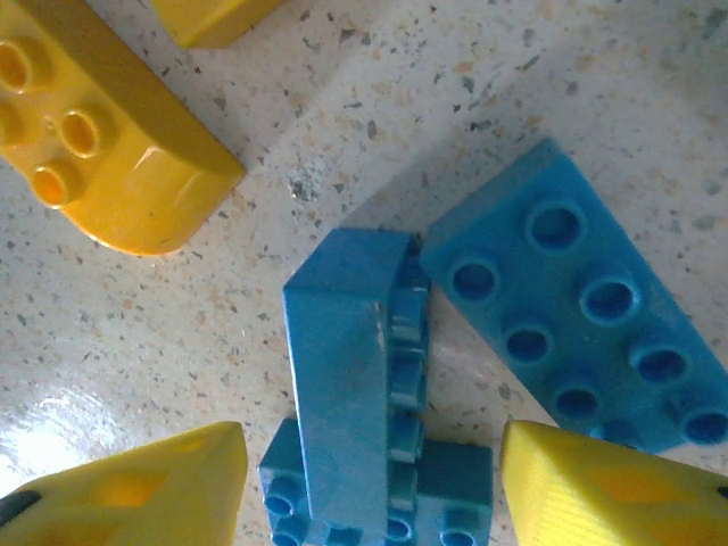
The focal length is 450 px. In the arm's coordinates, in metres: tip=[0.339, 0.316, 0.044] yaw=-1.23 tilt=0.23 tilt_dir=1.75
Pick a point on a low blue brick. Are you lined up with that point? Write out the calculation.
Low blue brick: at (375, 501)
Spot straight below the gripper: (372, 442)
Offset right in the picture ~ 0.001 m
Offset up in the picture ~ -0.016 m
Picture right, in the arm's axes = (cos(yaw), sin(yaw)) = (cos(-1.23), sin(-1.23)) = (0.334, -0.942)
Picture up, in the arm's axes = (-sin(yaw), cos(yaw)) = (0.942, 0.334)
Move = offset right * picture right + offset up * picture up = 0.001 * (0.334, -0.942) + (-0.016) * (0.942, 0.334) = (-0.015, -0.006) m
New position = tip + move = (0.339, 0.316) + (-0.015, -0.006) = (0.324, 0.310) m
Distance to move = sqrt((-0.015)**2 + (-0.006)**2) = 0.016 m
Lined up (within 0.02 m)? 0.016 < 0.02, so yes
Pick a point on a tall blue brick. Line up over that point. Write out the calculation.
Tall blue brick: at (354, 363)
Spot straight below the gripper: (372, 442)
Offset right in the picture ~ -0.003 m
Offset up in the picture ~ 0.021 m
Picture right, in the arm's axes = (cos(yaw), sin(yaw)) = (cos(-1.23), sin(-1.23)) = (0.334, -0.942)
Picture up, in the arm's axes = (-sin(yaw), cos(yaw)) = (0.942, 0.334)
Move = offset right * picture right + offset up * picture up = -0.003 * (0.334, -0.942) + 0.021 * (0.942, 0.334) = (0.019, 0.010) m
New position = tip + move = (0.339, 0.316) + (0.019, 0.010) = (0.358, 0.326) m
Distance to move = sqrt(0.019**2 + 0.010**2) = 0.021 m
Lined up before the move (within 0.02 m)? 0.021 >= 0.02, so no
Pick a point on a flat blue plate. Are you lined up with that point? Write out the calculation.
Flat blue plate: at (580, 320)
Spot straight below the gripper: (372, 442)
Offset right in the picture ~ 0.037 m
Offset up in the picture ~ 0.029 m
Picture right, in the arm's axes = (cos(yaw), sin(yaw)) = (cos(-1.23), sin(-1.23)) = (0.334, -0.942)
Picture up, in the arm's axes = (-sin(yaw), cos(yaw)) = (0.942, 0.334)
Move = offset right * picture right + offset up * picture up = 0.037 * (0.334, -0.942) + 0.029 * (0.942, 0.334) = (0.040, -0.025) m
New position = tip + move = (0.339, 0.316) + (0.040, -0.025) = (0.379, 0.291) m
Distance to move = sqrt(0.040**2 + (-0.025)**2) = 0.047 m
Lined up (within 0.02 m)? 0.047 >= 0.02, so no
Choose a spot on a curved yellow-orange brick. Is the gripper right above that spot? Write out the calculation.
Curved yellow-orange brick: at (104, 148)
Spot straight below the gripper: (372, 442)
Offset right in the picture ~ -0.055 m
Offset up in the picture ~ 0.058 m
Picture right, in the arm's axes = (cos(yaw), sin(yaw)) = (cos(-1.23), sin(-1.23)) = (0.334, -0.942)
Picture up, in the arm's axes = (-sin(yaw), cos(yaw)) = (0.942, 0.334)
Move = offset right * picture right + offset up * picture up = -0.055 * (0.334, -0.942) + 0.058 * (0.942, 0.334) = (0.036, 0.071) m
New position = tip + move = (0.339, 0.316) + (0.036, 0.071) = (0.375, 0.387) m
Distance to move = sqrt(0.036**2 + 0.071**2) = 0.080 m
Lined up (within 0.02 m)? 0.080 >= 0.02, so no
